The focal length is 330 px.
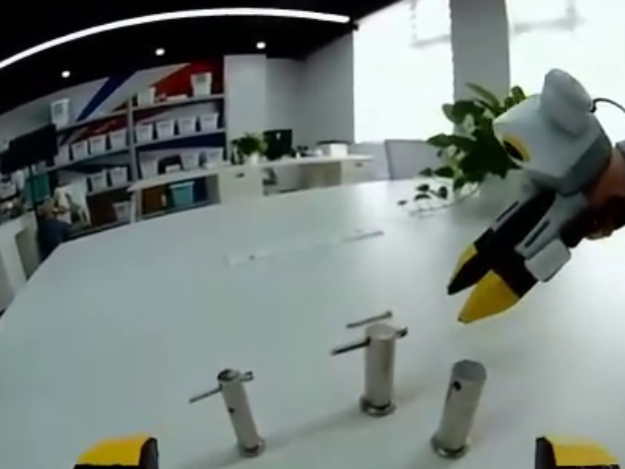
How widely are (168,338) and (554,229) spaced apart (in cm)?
36.2

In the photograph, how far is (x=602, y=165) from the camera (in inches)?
6.49

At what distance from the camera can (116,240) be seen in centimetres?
76.3

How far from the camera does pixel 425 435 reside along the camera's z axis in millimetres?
181

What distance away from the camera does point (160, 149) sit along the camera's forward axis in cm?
454.4

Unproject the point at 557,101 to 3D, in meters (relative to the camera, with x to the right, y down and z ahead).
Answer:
(0.148, -0.092, 0.157)

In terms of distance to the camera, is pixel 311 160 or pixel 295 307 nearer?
pixel 295 307

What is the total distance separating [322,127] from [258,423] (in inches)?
211.90

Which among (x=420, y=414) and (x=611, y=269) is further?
(x=611, y=269)

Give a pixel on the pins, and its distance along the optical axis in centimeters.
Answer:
[374,368], 19.7 centimeters

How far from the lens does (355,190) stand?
117.4 cm

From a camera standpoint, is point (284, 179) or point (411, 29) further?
point (284, 179)

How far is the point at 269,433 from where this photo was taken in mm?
194

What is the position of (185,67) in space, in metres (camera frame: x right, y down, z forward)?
(-2.074, -2.811, 4.719)

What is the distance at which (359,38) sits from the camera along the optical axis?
4.18 metres

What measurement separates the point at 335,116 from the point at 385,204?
4.35m

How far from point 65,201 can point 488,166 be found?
429.9 centimetres

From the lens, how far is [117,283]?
479mm
